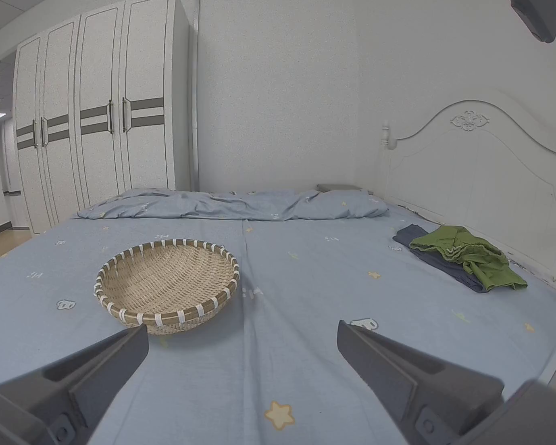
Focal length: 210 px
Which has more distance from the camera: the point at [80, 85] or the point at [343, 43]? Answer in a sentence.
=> That would be the point at [343, 43].
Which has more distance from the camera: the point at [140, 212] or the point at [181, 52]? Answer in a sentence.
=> That would be the point at [181, 52].
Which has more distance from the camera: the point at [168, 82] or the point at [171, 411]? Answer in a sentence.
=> That would be the point at [168, 82].
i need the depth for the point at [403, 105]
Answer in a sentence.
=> It's roughly 1234 mm from the lens.
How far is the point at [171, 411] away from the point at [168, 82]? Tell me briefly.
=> ~1576 mm
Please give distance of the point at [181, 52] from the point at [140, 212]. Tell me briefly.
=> About 1323 mm.
